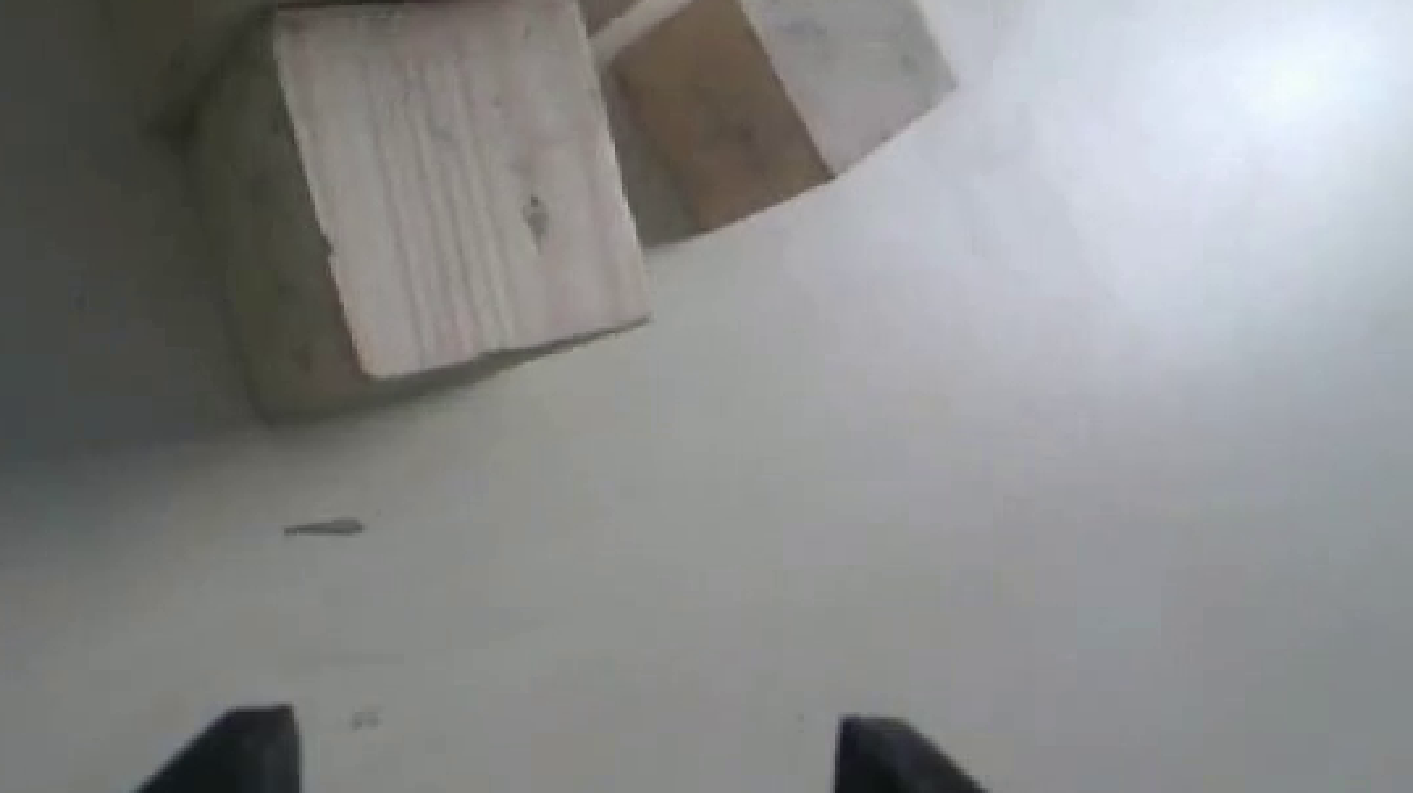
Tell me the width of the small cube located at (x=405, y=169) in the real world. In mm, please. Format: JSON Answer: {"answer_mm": 64}
